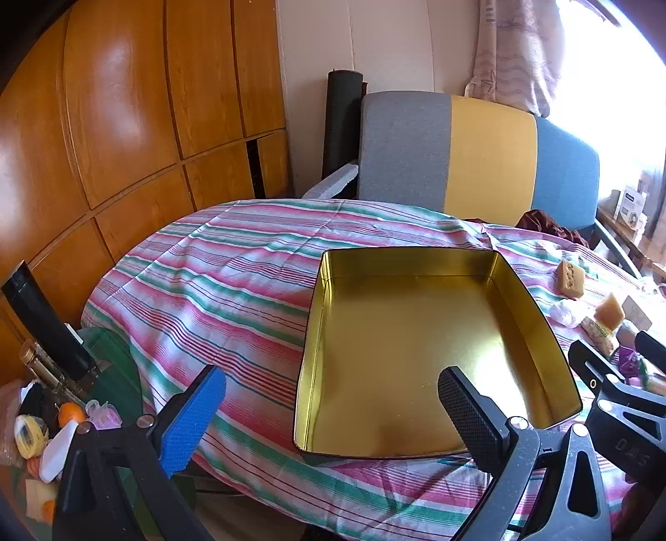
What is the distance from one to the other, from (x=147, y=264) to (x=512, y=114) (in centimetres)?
131.6

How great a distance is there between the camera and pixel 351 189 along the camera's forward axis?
1062 mm

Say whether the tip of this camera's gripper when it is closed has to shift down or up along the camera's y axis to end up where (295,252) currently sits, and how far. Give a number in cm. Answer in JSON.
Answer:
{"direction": "up", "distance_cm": 10.4}

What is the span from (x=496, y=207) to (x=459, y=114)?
0.40 metres

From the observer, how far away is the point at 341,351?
0.28 meters

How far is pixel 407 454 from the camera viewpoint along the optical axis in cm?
18.9

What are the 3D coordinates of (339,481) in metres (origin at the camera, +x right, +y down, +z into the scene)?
(0.007, 0.162, 0.175)

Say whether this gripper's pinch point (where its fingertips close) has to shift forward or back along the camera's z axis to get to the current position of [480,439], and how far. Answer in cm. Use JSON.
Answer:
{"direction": "back", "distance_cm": 6.5}

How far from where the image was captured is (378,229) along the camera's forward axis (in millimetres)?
499

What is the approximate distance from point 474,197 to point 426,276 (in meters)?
0.72

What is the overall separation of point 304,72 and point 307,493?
156.8 centimetres

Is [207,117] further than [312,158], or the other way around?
[312,158]

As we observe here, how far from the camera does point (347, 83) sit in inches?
34.52

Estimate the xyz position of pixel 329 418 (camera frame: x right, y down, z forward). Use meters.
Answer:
(-0.002, 0.121, 0.225)

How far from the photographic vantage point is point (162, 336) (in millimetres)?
299

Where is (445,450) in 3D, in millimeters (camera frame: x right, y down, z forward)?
(105, 146, 186)

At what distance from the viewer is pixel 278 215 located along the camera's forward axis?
591 mm

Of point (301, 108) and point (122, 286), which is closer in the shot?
point (122, 286)

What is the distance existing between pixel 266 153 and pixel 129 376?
1.15 metres

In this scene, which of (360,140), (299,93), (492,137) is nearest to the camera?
(492,137)

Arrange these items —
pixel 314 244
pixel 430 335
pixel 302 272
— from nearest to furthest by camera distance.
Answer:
1. pixel 430 335
2. pixel 302 272
3. pixel 314 244

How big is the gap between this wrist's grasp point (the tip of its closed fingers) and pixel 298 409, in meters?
0.08

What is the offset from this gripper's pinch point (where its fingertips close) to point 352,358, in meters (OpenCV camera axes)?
(0.024, 0.039, 0.146)

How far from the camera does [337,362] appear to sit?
274mm

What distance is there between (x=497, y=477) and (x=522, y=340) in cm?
30.2

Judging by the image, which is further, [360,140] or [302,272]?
[360,140]

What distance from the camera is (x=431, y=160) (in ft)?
2.81
